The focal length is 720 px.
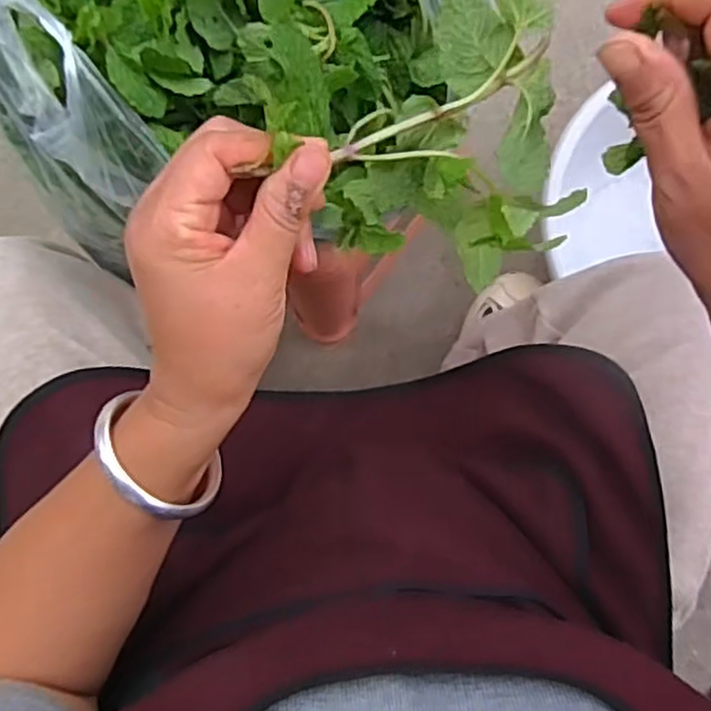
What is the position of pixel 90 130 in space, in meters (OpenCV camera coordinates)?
(-0.141, -0.120, 0.391)

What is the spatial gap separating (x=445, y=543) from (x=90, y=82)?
1.030 feet

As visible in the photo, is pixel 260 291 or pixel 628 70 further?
pixel 260 291

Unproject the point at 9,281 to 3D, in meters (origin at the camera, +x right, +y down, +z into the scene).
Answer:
(-0.216, -0.046, 0.454)

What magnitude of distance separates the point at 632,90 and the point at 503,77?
6.5 centimetres

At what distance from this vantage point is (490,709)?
0.26m

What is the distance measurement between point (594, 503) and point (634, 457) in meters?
0.04

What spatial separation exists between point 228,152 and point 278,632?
203 millimetres

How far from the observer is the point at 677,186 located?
260 millimetres

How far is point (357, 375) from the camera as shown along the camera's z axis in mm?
926

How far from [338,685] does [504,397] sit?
274 mm

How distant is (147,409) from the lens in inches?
12.43

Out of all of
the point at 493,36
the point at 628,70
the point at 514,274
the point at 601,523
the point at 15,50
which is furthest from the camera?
the point at 514,274

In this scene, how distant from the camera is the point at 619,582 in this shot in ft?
1.49

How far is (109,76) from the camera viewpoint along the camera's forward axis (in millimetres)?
372

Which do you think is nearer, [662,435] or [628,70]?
[628,70]

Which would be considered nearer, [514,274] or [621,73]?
[621,73]

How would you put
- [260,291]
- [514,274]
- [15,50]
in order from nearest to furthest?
[260,291] → [15,50] → [514,274]

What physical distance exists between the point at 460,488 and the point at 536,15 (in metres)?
0.27

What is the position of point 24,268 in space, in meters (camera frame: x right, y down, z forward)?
(-0.212, -0.055, 0.466)

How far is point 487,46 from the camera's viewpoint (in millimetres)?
316

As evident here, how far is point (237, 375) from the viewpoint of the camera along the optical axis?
11.64 inches

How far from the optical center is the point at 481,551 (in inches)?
16.53
